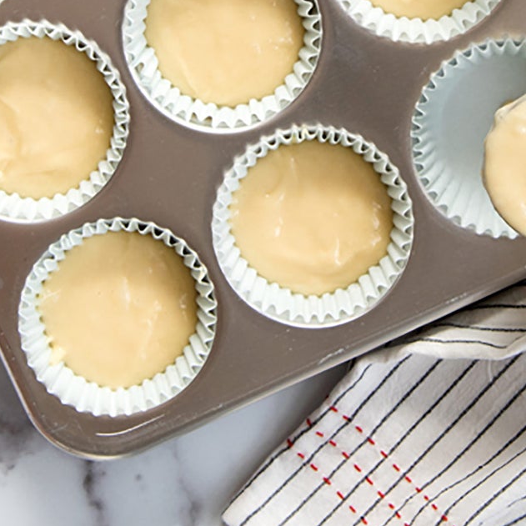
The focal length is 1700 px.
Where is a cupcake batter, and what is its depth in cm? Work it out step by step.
Pixel: (36, 117)
Edge pixels: (31, 197), (39, 37)
Size in pixels = √((39 − 31)² + (197 − 37)²) = 160 px
Actual size ≈ 5.6 cm
Depth = focal length × actual size / size in pixels = 1700 × 5.6 / 160 = 59.5 cm
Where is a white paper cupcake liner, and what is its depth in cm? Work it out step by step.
Pixel: (300, 302)
Edge pixels: (258, 311), (377, 147)
Size in pixels = √((377 − 258)² + (311 − 147)²) = 203 px
Actual size ≈ 7.0 cm
Depth = focal length × actual size / size in pixels = 1700 × 7.0 / 203 = 58.6 cm
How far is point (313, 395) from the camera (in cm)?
63.4
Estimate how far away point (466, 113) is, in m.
0.60
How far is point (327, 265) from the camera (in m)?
0.60
